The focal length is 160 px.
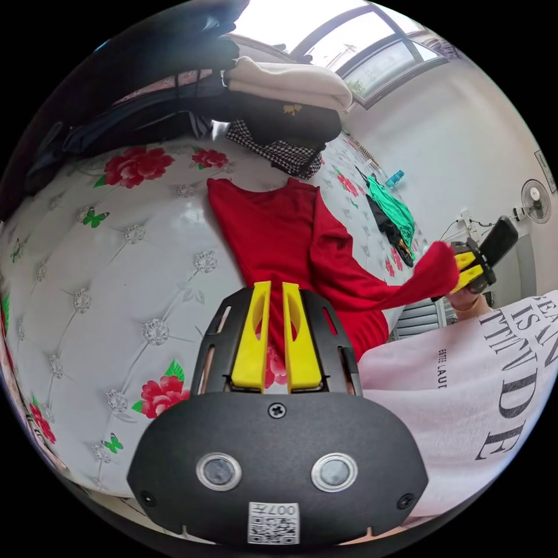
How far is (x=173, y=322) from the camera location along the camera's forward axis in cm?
19.6

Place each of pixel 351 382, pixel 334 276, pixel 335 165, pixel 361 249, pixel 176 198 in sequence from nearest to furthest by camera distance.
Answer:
pixel 351 382 < pixel 176 198 < pixel 334 276 < pixel 361 249 < pixel 335 165

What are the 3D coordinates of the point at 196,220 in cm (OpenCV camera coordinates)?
(-14.9, -11.2, 25.4)

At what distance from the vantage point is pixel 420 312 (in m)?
1.480

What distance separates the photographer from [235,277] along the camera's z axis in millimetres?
264

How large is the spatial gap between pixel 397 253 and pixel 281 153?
0.794 meters

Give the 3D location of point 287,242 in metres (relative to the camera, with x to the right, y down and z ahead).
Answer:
(0.013, -0.083, 0.326)

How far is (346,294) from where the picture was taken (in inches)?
14.59

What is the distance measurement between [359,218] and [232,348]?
2.297 ft

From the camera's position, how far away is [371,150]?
1.423m

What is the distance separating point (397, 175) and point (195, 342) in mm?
2138

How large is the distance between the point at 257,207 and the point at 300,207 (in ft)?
0.450

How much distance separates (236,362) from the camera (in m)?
0.067

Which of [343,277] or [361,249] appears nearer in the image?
[343,277]

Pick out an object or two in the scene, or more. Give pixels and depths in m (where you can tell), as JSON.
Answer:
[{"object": "red shirt", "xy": [273, 238], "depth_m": 0.307}, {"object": "green garment", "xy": [395, 212], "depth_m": 0.834}, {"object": "white printed T-shirt", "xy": [465, 395]}, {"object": "bed", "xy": [116, 273]}]

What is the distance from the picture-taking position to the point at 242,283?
267 mm

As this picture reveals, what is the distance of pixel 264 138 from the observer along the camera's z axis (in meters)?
0.336

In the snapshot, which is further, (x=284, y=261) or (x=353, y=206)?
(x=353, y=206)
